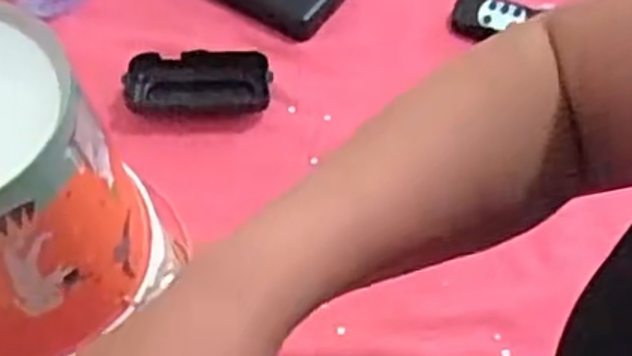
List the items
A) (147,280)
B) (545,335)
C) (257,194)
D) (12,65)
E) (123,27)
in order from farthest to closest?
(123,27), (257,194), (545,335), (147,280), (12,65)

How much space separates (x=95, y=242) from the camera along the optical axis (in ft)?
1.447

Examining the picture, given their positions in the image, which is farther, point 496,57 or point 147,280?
point 147,280

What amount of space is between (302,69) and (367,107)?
2.33 inches

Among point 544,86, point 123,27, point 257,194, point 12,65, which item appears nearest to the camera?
point 544,86

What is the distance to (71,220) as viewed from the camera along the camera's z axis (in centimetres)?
41.9

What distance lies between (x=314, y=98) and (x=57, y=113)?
313 mm

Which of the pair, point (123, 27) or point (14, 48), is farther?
point (123, 27)

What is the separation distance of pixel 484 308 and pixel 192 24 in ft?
1.059

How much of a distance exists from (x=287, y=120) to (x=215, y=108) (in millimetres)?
55

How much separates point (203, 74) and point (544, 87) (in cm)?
36.0

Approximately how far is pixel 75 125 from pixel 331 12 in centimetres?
37.2

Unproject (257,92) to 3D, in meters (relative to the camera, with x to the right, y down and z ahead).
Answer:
(-0.045, -0.065, 0.685)

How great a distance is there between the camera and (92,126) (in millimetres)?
432

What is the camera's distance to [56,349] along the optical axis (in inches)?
18.49

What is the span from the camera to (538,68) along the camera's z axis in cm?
38.2

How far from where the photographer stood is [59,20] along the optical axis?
766mm

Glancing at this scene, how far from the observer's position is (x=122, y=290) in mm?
476

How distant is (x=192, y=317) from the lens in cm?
32.7

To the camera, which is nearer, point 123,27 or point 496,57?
point 496,57

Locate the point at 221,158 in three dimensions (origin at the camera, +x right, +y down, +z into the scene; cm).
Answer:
(-6.9, -1.4, 65.8)

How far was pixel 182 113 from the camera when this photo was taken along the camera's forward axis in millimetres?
673

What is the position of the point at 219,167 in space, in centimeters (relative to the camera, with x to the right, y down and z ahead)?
(-7.0, -0.8, 65.4)
